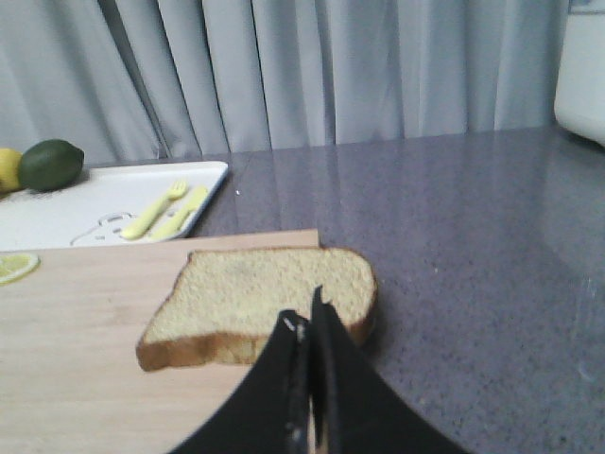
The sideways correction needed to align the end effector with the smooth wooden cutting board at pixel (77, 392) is 12.8 cm left.
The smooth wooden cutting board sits 26.2 cm from the camera.
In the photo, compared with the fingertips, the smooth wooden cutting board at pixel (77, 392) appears lower.
